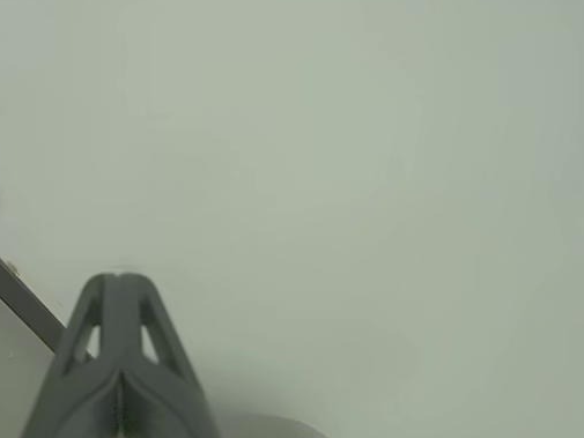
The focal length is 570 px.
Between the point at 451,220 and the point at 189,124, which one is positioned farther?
the point at 451,220

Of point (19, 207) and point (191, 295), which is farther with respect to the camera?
point (191, 295)

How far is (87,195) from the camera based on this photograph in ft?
1.995

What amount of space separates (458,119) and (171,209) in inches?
11.60

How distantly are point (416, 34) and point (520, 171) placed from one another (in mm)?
184

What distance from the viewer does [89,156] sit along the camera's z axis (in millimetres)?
578

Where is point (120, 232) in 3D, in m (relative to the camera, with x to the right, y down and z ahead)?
(-0.195, 0.017, 0.645)

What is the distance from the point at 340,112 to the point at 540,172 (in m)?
0.205

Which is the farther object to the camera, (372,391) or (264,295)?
(372,391)

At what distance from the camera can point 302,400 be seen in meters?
0.842

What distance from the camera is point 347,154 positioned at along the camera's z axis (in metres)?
0.602

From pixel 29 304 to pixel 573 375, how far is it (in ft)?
2.274

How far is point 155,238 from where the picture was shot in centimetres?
65.2

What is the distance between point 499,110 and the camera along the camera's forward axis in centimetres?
58.4

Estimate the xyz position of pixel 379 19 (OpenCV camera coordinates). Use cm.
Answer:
(7.3, -17.2, 52.3)

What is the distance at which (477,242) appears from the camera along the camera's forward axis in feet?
2.228

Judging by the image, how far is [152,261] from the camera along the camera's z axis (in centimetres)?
67.1

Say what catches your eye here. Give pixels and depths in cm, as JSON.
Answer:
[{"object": "pale wall", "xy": [429, 99], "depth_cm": 57.2}]
